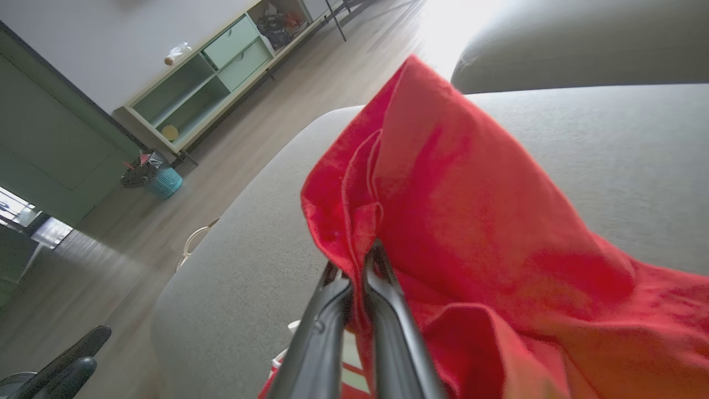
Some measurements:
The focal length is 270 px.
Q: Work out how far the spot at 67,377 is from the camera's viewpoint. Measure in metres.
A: Approximately 0.167 metres.
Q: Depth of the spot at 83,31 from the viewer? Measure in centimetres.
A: 152.3 centimetres or so.
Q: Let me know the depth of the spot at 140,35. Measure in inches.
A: The camera is 67.1 inches from the spot at 140,35.
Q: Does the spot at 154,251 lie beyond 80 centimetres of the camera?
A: yes
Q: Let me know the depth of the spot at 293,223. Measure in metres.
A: Approximately 0.321 metres.
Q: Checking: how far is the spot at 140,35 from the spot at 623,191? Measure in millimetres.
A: It's about 2499 millimetres.
